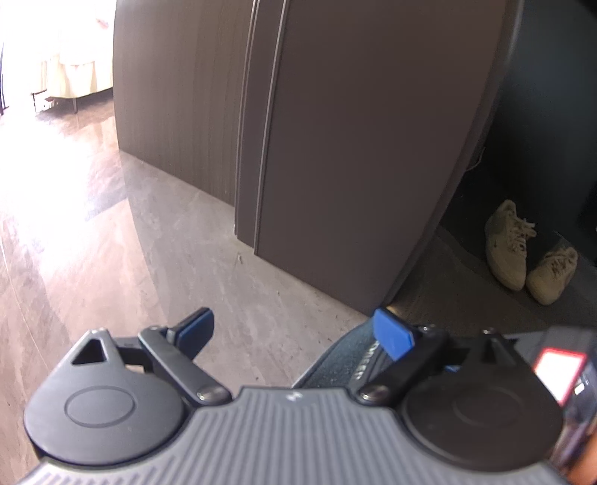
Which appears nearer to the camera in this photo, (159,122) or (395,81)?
(395,81)

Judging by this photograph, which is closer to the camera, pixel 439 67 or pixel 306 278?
pixel 439 67

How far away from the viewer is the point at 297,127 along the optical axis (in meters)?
0.306

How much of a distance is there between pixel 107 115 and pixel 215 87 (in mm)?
878

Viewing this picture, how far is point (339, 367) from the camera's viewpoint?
31.2 centimetres

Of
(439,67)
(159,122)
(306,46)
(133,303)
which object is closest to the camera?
(439,67)

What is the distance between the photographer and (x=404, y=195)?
0.282 m

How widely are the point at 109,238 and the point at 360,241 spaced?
0.440 m

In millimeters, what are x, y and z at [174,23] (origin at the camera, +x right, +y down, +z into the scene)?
(-244, -441, 371)

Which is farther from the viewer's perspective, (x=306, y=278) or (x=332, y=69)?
(x=306, y=278)

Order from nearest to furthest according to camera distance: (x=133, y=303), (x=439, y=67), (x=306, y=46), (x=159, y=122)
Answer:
(x=439, y=67) < (x=306, y=46) < (x=133, y=303) < (x=159, y=122)

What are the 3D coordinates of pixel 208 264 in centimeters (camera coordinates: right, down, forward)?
(-14.5, 2.7, 43.4)

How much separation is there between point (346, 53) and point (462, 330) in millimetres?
439

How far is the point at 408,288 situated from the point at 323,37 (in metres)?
0.393

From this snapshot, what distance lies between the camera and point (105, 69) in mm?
959

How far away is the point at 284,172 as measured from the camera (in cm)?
35.1

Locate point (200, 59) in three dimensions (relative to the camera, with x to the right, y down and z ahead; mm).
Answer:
(-177, -342, 396)

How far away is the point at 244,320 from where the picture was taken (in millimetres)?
371

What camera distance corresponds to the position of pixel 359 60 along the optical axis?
22.6cm

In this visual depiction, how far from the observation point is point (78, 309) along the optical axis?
0.319 meters

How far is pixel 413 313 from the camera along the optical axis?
404mm

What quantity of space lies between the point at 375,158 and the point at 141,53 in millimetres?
603

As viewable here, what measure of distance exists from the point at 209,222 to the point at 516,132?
1197 mm
